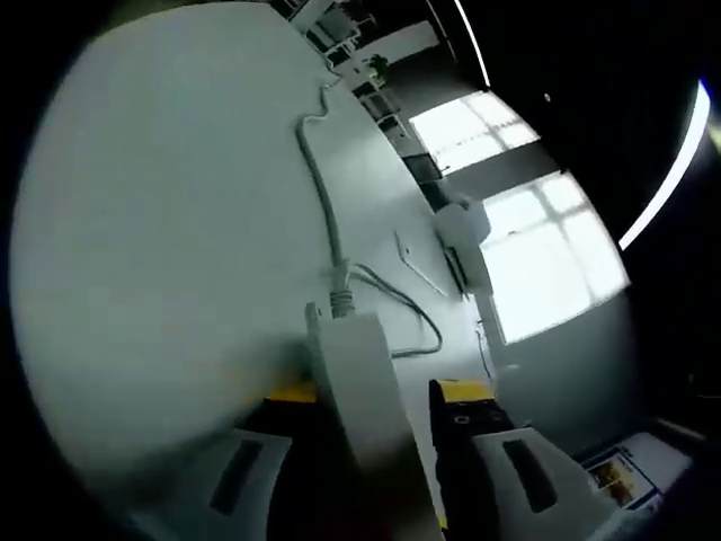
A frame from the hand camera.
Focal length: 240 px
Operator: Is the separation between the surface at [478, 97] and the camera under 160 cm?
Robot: no
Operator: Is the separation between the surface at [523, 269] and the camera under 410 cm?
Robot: yes
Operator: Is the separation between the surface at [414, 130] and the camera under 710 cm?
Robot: yes
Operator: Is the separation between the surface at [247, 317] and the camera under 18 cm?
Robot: yes
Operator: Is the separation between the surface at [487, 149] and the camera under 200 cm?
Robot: no
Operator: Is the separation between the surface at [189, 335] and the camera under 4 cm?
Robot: no
